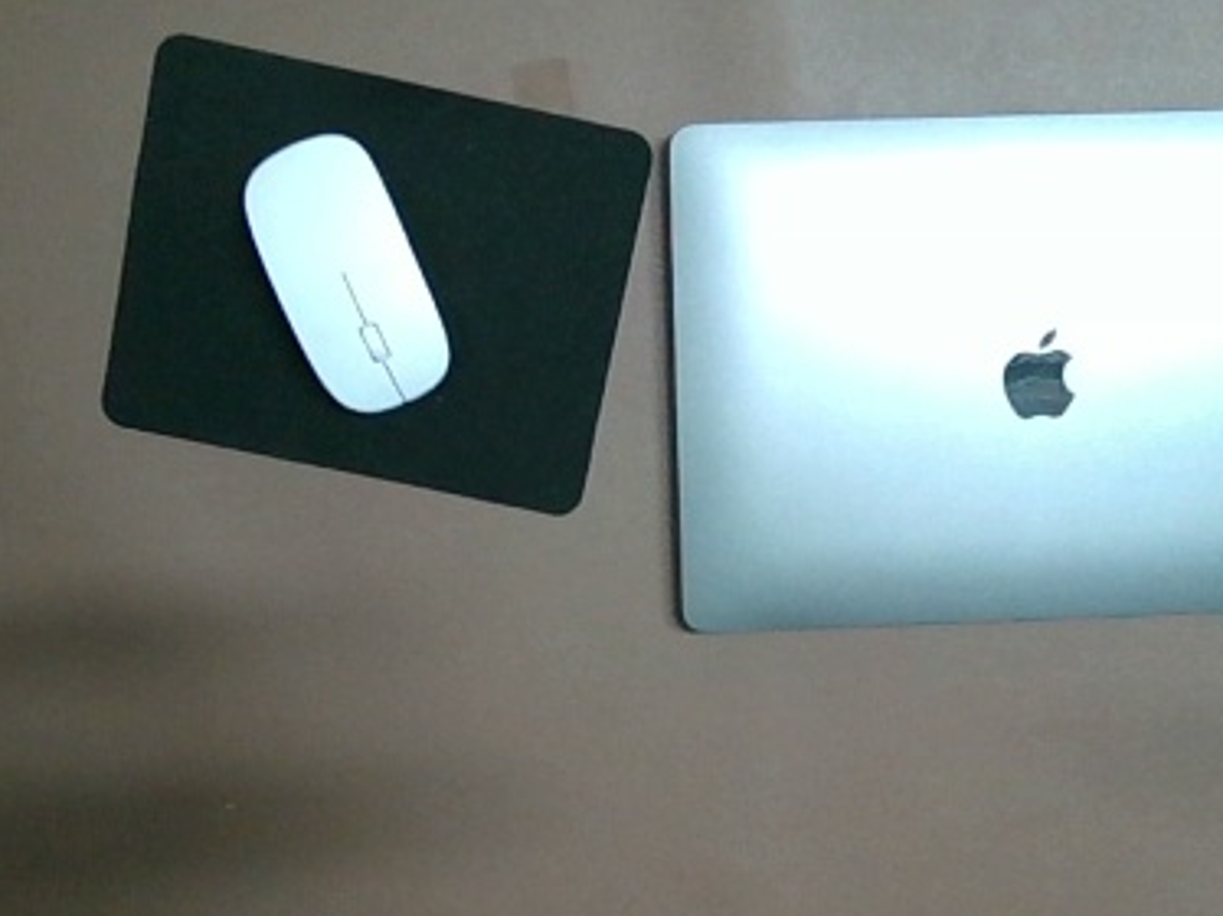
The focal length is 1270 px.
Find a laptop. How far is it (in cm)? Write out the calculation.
Position in the image: (1008, 364)
Edge pixels: (1031, 116), (1044, 616)
Size in the image = √((1044 - 1031)² + (616 - 116)²) = 500 px
True size ≈ 20.9 cm
Depth = focal length × true size / size in the image = 1270 × 20.9 / 500 = 53.1 cm
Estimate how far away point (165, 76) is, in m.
0.51
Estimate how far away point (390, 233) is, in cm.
50.5
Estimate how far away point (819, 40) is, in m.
0.52
